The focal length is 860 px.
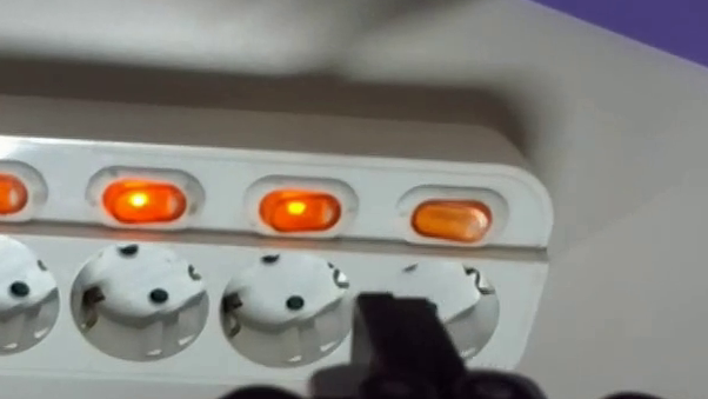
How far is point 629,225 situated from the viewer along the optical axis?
300 mm

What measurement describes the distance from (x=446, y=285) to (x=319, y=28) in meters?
0.084

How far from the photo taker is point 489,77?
26.8 centimetres

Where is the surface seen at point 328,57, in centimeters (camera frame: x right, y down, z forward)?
(-0.8, -4.1, 25.6)

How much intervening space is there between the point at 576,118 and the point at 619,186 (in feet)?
0.098

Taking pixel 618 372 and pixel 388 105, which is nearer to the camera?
pixel 388 105

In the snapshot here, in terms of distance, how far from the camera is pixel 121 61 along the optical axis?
0.246 meters

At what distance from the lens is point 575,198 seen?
0.957ft

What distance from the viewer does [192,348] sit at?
9.79 inches

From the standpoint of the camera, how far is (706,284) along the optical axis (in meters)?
0.316

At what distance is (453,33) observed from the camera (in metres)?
0.260

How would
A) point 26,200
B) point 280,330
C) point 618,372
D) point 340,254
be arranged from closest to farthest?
point 26,200 < point 340,254 < point 280,330 < point 618,372

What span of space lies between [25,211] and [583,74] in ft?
0.552

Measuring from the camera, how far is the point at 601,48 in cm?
27.0

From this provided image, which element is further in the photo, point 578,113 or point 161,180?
point 578,113

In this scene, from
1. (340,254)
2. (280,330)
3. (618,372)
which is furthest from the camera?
(618,372)

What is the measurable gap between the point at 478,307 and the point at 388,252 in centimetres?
3.7

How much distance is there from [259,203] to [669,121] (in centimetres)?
13.5

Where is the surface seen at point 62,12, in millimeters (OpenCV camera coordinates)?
(-81, -52, 236)

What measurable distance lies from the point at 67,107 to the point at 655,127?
17.9 cm

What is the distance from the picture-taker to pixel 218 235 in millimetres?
238

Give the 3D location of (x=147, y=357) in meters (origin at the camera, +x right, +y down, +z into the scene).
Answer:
(-0.061, 0.046, 0.247)

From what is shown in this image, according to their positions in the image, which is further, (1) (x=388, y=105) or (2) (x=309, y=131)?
(1) (x=388, y=105)
